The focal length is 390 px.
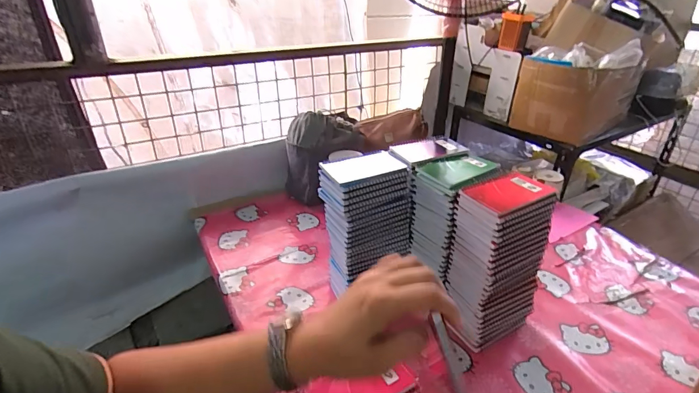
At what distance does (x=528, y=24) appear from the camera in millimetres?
1124

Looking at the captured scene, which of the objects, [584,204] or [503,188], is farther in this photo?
[584,204]

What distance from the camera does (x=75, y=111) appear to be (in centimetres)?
90.4

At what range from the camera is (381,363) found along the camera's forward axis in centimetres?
28.8

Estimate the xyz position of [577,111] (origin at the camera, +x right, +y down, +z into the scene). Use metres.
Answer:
(0.610, -0.228, 0.991)

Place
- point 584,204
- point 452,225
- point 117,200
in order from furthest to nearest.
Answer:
point 584,204 > point 117,200 > point 452,225

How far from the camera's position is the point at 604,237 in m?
0.941

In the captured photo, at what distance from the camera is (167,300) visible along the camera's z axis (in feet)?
3.542

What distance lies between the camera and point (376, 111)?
1320 millimetres

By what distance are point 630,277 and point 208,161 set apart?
3.433 ft

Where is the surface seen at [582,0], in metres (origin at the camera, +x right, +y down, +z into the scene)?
(0.655, -0.550, 1.031)

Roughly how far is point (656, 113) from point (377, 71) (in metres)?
0.977

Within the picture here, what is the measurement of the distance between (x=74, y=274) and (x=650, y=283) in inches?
51.59

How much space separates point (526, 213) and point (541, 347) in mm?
276

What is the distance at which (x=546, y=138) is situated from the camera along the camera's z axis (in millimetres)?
1081

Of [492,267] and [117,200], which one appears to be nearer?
[492,267]

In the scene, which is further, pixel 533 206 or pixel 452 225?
pixel 452 225

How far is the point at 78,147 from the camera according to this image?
36.33 inches

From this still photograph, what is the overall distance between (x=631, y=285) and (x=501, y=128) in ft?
1.947

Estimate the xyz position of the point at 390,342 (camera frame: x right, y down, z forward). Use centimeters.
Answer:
(3.1, 10.7, 28.5)

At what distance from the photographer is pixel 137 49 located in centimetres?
131.9

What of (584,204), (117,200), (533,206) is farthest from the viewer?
(584,204)

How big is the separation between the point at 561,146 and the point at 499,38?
0.404 meters
